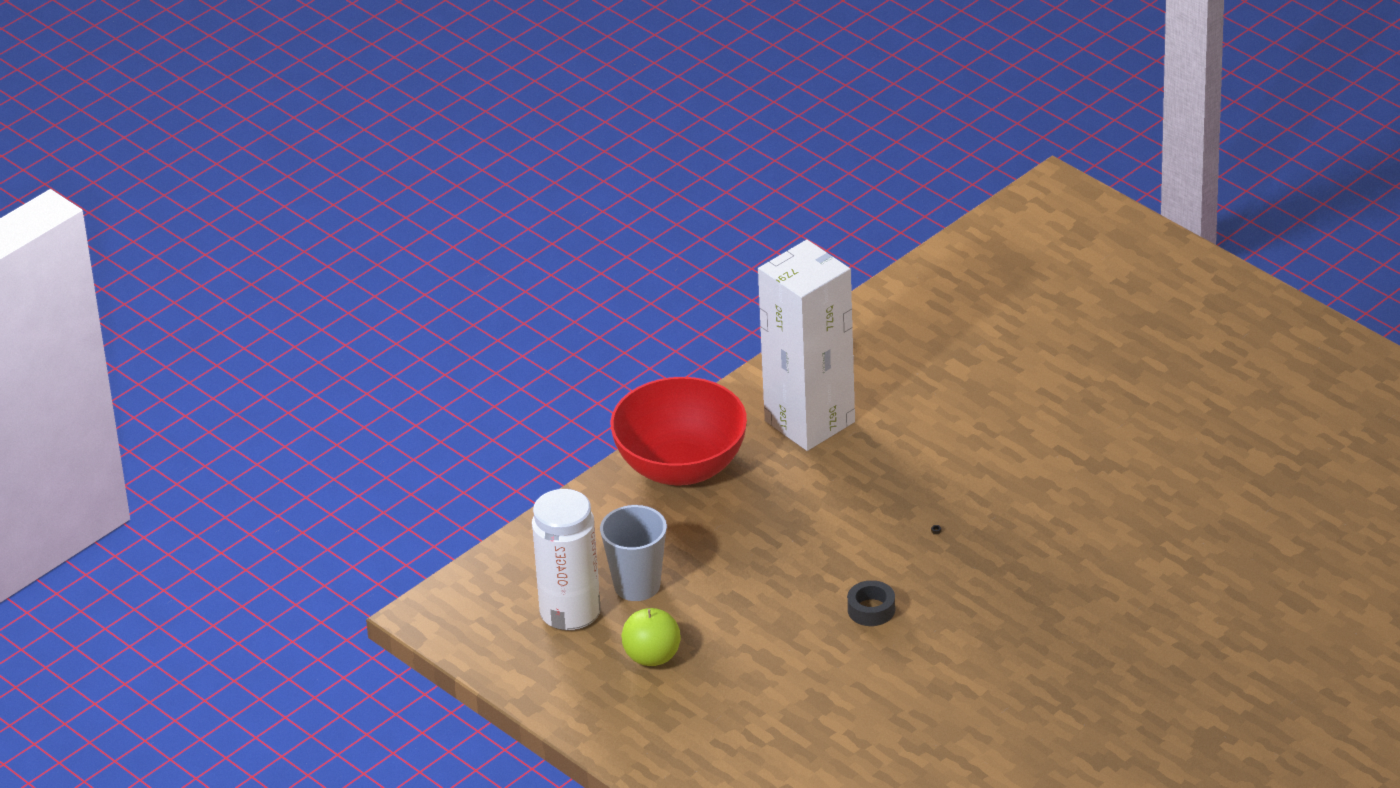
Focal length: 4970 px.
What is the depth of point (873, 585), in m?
5.102
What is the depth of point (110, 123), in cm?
735.3
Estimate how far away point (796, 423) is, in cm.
528.6
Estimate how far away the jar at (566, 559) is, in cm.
505.1
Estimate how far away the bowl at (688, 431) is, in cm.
526.7
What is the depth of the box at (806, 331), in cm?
552.8
